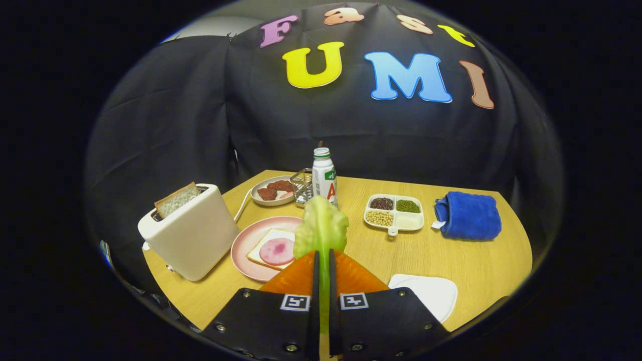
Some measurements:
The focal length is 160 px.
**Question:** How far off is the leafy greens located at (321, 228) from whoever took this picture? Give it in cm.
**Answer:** About 14.9 centimetres from the camera.

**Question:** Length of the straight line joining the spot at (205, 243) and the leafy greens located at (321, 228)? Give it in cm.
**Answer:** Straight line: 27.9 centimetres.

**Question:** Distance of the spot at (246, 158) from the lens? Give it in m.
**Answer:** It's roughly 0.936 metres from the lens.

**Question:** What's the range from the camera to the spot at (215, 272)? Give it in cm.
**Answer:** 25.1 centimetres or so.

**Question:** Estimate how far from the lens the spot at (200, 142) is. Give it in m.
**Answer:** The camera is 0.704 metres from the spot at (200, 142).

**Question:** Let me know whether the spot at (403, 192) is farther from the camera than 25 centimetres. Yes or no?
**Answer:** Yes.

